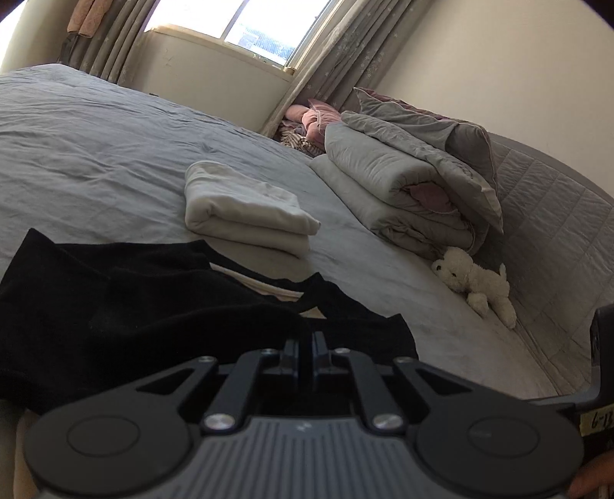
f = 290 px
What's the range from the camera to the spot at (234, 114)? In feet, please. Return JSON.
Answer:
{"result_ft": 6.8}
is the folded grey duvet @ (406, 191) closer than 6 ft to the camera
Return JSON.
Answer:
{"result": true}
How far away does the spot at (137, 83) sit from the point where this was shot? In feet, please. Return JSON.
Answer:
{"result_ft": 5.4}
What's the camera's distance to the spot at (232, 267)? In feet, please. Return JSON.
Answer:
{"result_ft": 1.0}
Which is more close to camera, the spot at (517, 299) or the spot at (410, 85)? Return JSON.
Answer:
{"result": "spot at (517, 299)"}
